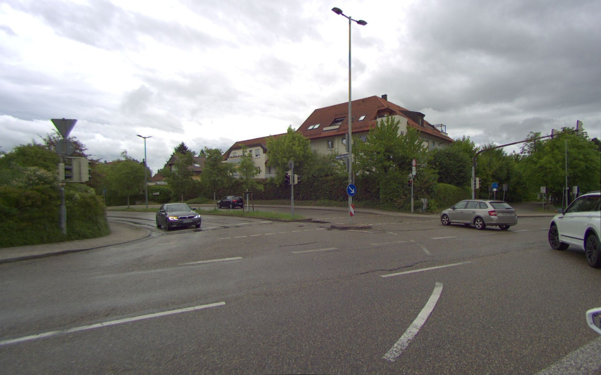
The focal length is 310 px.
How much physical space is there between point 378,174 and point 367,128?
1064 cm

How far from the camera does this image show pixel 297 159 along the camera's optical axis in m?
37.2

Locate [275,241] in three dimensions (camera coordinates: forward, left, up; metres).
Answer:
(10.07, 0.89, -1.63)

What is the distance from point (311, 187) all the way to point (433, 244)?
1043 inches

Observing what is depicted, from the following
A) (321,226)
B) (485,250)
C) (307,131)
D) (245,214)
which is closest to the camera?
(485,250)

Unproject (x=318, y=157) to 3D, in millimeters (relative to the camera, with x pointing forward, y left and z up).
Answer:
(37547, -1863, 3718)

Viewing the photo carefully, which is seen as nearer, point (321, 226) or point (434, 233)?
point (434, 233)

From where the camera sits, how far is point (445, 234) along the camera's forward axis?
11773 millimetres

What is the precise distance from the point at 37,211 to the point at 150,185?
158 ft

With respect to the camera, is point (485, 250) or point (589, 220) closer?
point (589, 220)

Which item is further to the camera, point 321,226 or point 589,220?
point 321,226

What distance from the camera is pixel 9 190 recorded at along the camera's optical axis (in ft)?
31.2

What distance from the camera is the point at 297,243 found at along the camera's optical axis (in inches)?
380

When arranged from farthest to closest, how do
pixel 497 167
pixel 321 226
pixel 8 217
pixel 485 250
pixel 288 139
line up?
pixel 497 167
pixel 288 139
pixel 321 226
pixel 8 217
pixel 485 250

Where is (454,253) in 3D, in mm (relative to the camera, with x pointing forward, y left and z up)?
(7920, -3904, -1588)

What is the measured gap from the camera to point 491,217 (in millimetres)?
14528

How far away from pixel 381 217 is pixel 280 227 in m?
8.48

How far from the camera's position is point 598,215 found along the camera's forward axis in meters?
6.55

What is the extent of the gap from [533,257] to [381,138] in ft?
69.3

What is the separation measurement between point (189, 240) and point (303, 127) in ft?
121

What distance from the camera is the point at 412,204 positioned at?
85.1ft

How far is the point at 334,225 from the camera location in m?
15.0

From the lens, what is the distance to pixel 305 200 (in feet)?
116
